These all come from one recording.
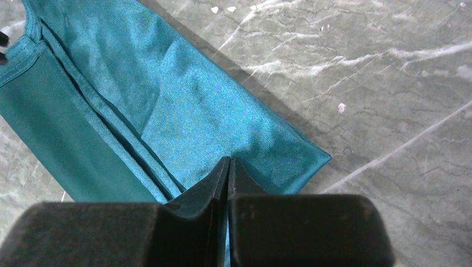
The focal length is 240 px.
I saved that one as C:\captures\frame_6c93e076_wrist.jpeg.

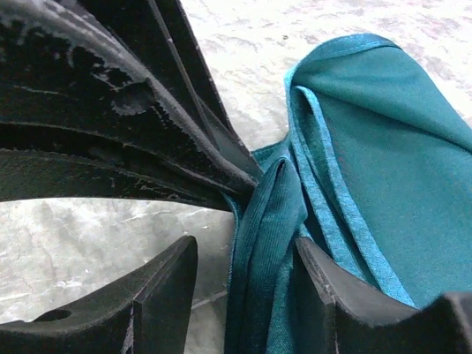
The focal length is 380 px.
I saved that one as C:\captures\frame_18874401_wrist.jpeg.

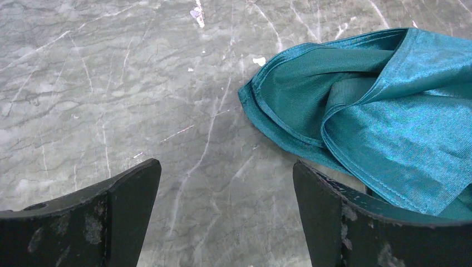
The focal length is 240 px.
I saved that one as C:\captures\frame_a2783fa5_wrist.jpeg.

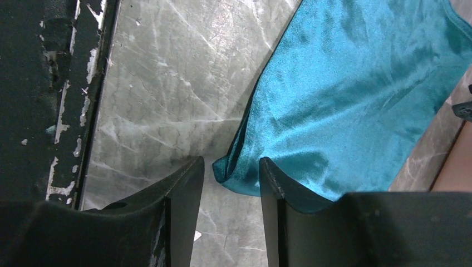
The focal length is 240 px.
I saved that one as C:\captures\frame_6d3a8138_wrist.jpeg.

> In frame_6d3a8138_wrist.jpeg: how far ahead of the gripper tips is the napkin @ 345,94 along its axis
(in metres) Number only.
0.073
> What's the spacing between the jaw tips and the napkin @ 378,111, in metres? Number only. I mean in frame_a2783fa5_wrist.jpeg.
0.113
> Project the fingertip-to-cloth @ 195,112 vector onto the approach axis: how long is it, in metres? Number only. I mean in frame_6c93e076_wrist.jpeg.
0.027
